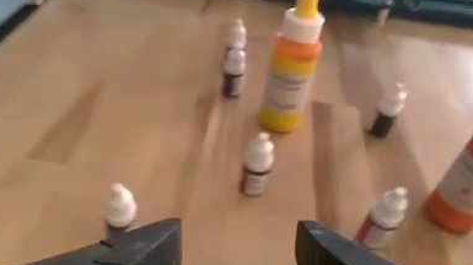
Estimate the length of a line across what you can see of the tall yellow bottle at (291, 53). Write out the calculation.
True size ~ 3.4 cm
Edge pixels: (274, 49), (319, 60)
Size in pixels = sqrt((319 - 274)**2 + (60 - 49)**2) = 46 px
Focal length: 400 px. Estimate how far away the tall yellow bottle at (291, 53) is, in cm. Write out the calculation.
Distance = focal length * true size / size in pixels = 400 * 3.4 / 46 = 29.6 cm
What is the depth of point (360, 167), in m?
0.318
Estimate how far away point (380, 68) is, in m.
0.432
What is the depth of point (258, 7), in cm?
51.6
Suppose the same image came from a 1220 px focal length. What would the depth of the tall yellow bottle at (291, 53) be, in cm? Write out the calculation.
Distance = focal length * true size / size in pixels = 1220 * 3.4 / 46 = 90.2 cm
